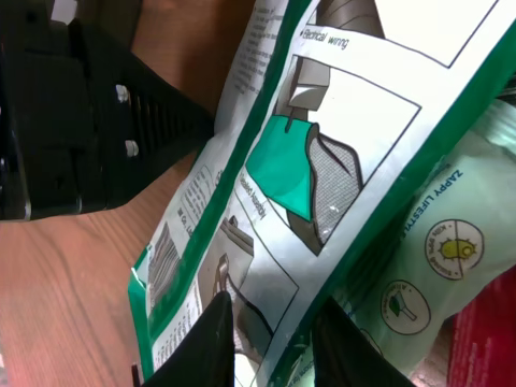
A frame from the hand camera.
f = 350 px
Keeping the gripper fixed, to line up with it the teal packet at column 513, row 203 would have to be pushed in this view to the left.
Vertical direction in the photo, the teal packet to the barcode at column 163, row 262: down.
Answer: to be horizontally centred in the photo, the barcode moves right.
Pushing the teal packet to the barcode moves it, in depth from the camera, farther
